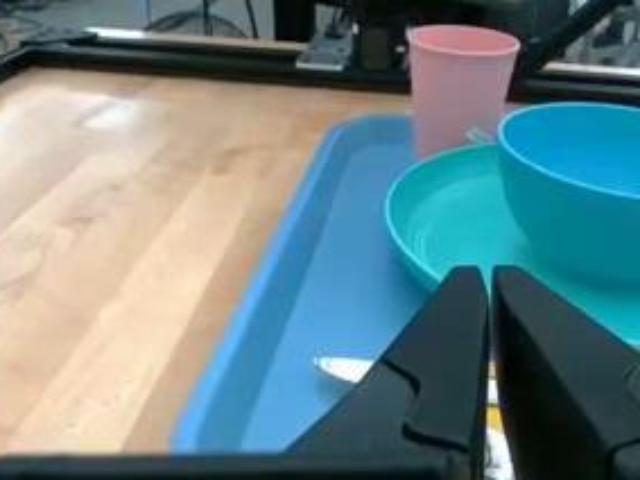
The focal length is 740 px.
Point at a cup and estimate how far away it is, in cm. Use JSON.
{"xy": [460, 84], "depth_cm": 51.9}
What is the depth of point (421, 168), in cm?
49.1
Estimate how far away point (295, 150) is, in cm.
61.3
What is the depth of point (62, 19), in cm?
410.5
